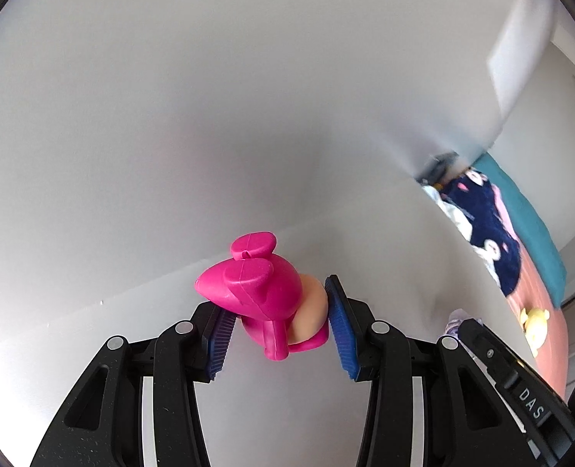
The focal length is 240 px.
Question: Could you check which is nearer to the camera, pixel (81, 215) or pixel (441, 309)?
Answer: Pixel (81, 215).

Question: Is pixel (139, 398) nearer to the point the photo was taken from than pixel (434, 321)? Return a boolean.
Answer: True

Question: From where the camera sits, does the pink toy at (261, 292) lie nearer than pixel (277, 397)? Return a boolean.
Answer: True

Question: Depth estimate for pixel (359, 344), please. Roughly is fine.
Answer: 71 millimeters.

